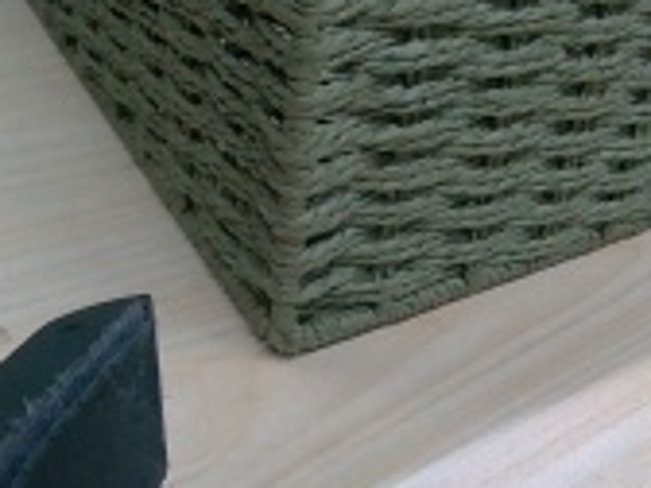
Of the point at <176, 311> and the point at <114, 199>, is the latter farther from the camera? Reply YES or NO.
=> YES
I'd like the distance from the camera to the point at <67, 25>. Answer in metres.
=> 0.318 m
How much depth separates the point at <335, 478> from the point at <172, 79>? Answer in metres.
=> 0.043 m
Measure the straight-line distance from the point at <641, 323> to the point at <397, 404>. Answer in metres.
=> 0.084 m
